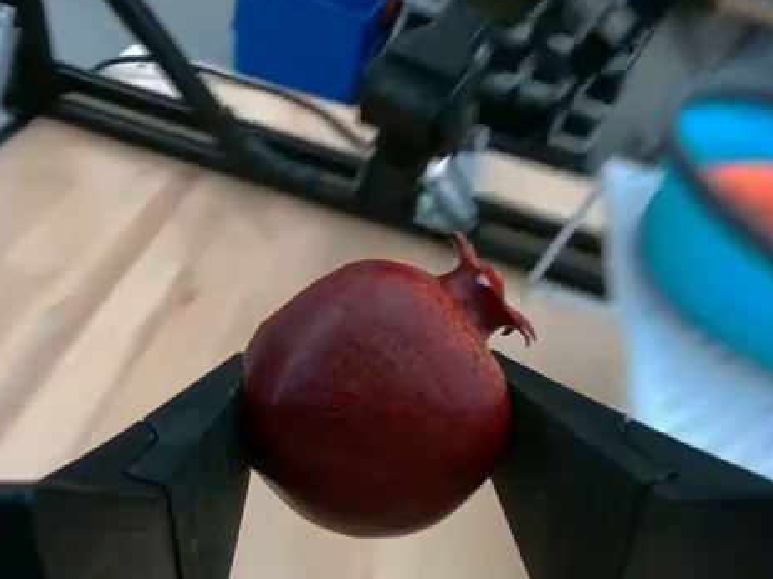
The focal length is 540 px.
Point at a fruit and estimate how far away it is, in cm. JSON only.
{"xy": [375, 385], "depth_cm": 7.7}
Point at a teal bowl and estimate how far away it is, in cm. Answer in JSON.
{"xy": [750, 292], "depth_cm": 24.8}
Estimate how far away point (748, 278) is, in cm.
24.5
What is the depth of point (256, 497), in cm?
32.9
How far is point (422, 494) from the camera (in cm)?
7.7
